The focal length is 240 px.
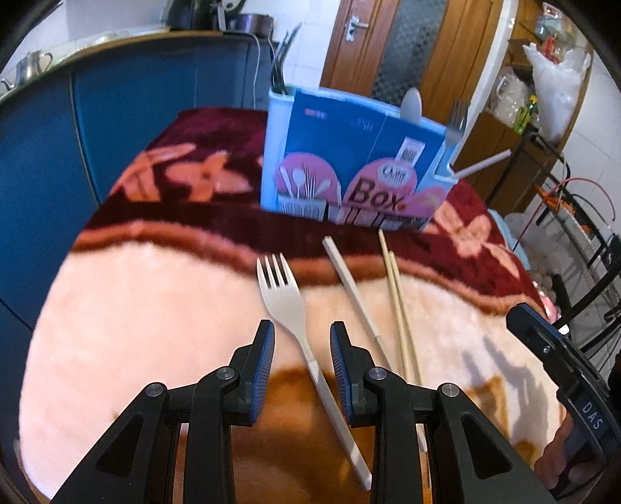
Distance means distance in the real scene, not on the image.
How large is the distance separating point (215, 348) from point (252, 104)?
1347 millimetres

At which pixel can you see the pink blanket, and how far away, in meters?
[154,318], 0.128 meters

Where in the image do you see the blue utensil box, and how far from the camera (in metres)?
[349, 170], 0.178 metres

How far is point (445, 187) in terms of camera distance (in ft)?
0.671

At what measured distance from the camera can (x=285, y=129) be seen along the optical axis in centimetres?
16.0

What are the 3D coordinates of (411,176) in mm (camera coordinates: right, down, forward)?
(86, -65, 185)

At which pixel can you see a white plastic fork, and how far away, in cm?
[284,299], 15.8 cm

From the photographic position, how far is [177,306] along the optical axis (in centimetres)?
13.8

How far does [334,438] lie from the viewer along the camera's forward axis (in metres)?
0.105

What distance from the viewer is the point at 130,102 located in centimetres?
40.7

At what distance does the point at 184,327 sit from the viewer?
0.428 ft

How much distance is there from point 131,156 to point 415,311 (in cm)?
75.4

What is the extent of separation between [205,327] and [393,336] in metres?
0.126

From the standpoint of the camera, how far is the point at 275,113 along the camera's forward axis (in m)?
0.153

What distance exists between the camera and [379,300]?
17.3cm

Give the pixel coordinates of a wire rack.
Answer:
(575, 232)

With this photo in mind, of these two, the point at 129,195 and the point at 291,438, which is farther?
the point at 129,195

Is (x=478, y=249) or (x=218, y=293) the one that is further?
(x=478, y=249)

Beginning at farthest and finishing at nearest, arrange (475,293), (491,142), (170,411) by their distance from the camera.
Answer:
1. (491,142)
2. (475,293)
3. (170,411)

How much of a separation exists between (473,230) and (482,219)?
4.1 centimetres

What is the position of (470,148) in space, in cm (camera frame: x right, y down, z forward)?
(85.9, -57.1, 100.1)

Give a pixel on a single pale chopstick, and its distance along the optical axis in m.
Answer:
(351, 287), 0.169 m
